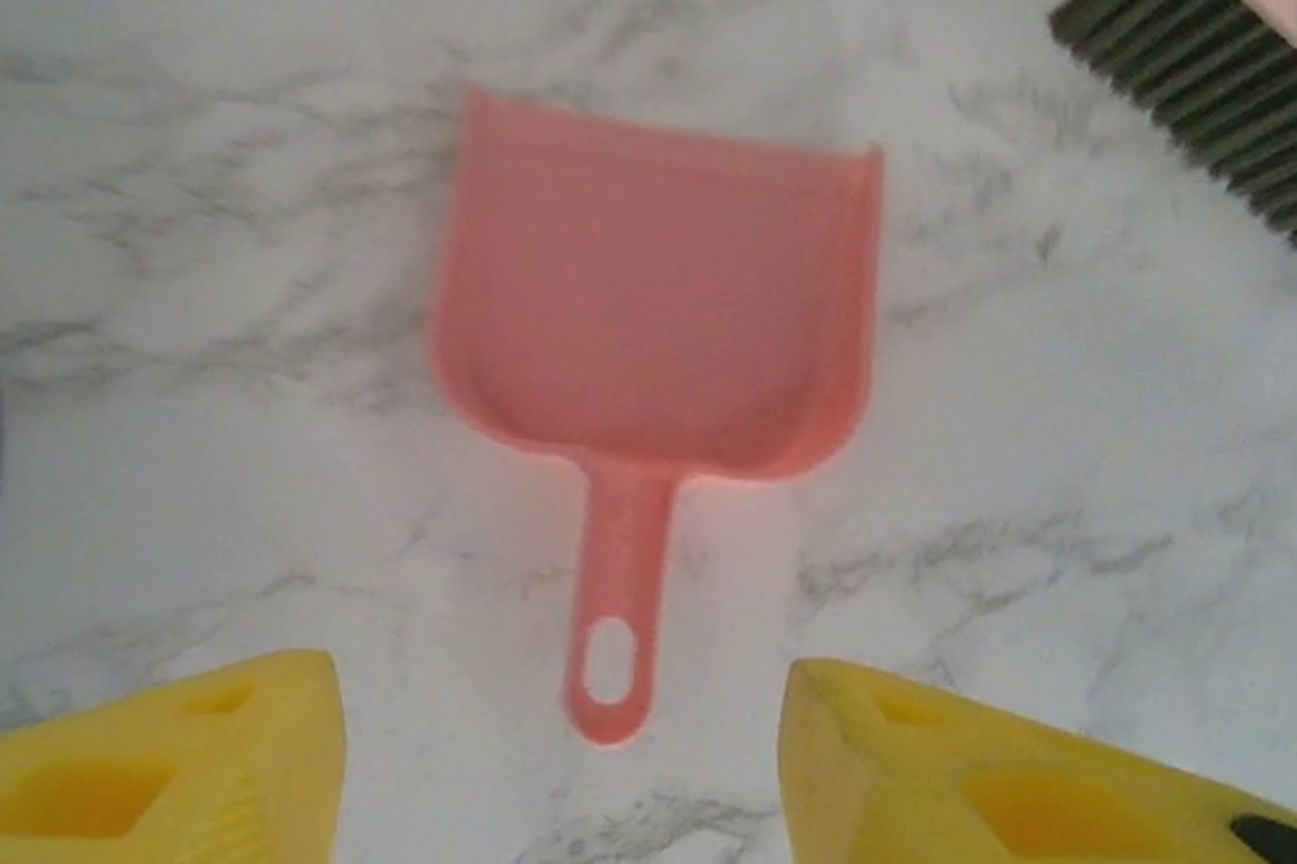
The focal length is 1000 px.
Measure the width of the dustpan handle at (634, 502) from the image. Roughly is fine.
Answer: I'd put it at 26 millimetres.
What is the distance between the camera and the pink dustpan at (654, 307)? Roughly is fine.
Answer: It's 334 millimetres away.
At what distance from the camera does the dustpan handle at (634, 502) appear? Roughly is fine.
Answer: Approximately 316 millimetres.
